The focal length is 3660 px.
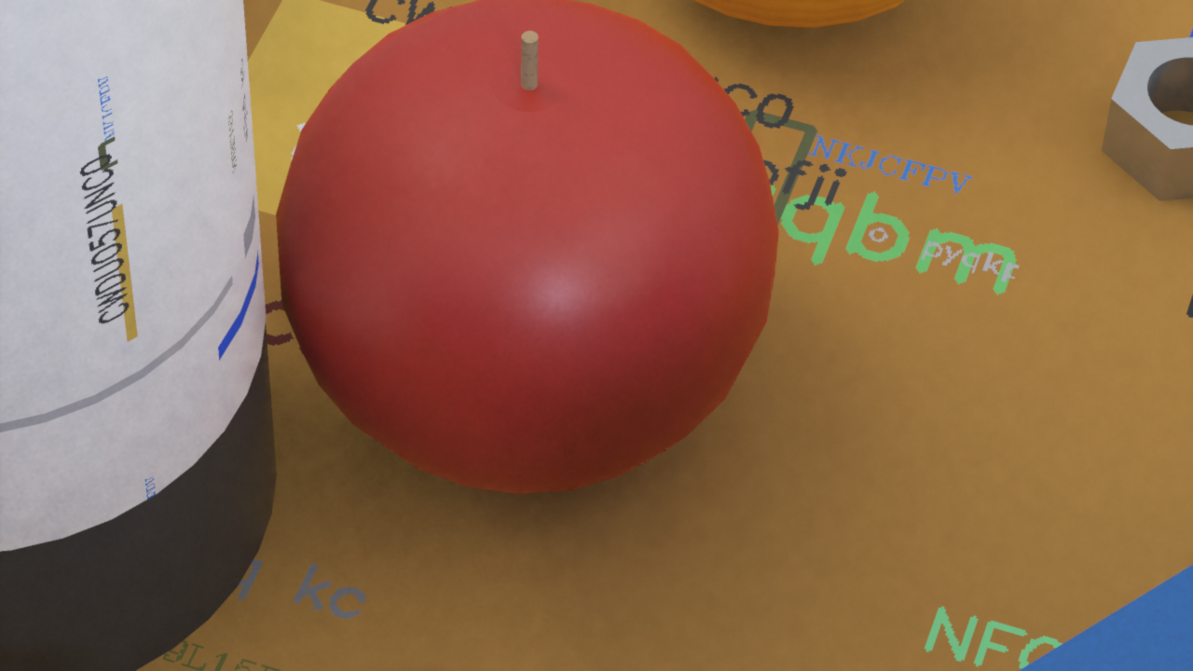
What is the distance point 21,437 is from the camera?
0.515m

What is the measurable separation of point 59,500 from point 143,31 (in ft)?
0.284

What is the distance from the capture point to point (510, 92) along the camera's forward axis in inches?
21.61

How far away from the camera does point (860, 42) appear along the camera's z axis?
2.163 feet

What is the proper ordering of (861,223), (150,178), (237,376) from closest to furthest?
(150,178) → (237,376) → (861,223)

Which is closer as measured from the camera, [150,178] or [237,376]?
[150,178]

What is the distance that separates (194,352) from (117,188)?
0.149 ft

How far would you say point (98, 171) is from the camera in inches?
19.01

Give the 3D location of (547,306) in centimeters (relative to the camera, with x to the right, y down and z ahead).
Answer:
(-0.7, -0.4, 54.0)

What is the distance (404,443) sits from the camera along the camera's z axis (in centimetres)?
56.3

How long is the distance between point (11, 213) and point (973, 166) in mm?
215

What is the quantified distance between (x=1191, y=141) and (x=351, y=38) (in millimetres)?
150

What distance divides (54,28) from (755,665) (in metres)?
0.172

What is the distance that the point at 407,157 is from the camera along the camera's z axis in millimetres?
546

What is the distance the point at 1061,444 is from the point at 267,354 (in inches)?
5.23

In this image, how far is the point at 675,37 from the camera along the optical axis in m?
0.659

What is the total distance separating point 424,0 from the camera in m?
0.663

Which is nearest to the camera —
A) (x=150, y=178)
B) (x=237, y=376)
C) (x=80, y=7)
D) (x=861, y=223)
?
(x=80, y=7)

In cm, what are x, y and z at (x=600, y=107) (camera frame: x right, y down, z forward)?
(0.1, -3.4, 54.9)

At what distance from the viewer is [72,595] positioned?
0.546 m

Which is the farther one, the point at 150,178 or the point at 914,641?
the point at 914,641

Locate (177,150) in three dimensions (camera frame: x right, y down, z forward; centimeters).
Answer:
(-5.7, -2.5, 49.5)
